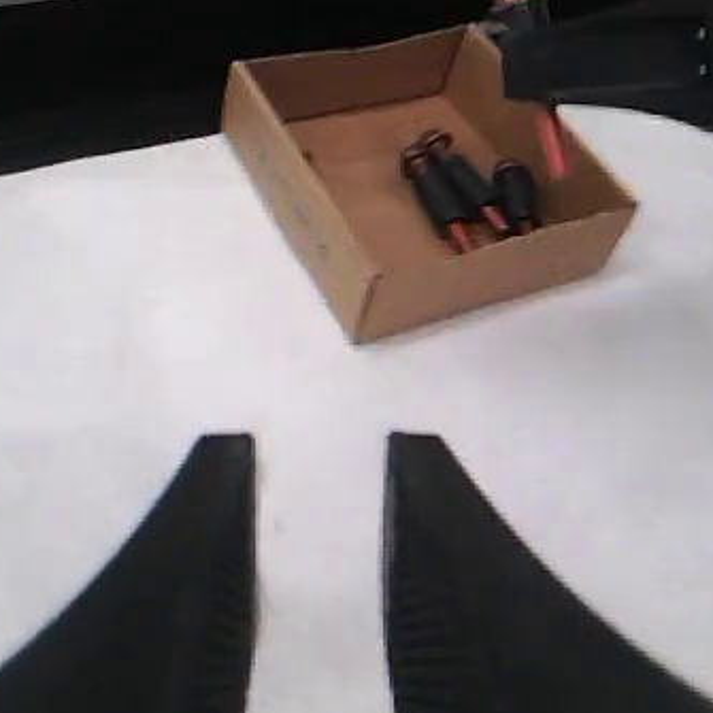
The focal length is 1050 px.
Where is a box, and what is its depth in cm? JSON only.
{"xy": [373, 279], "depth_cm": 44.2}
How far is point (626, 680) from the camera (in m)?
0.07
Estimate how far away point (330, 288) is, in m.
0.48
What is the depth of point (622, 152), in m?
0.61
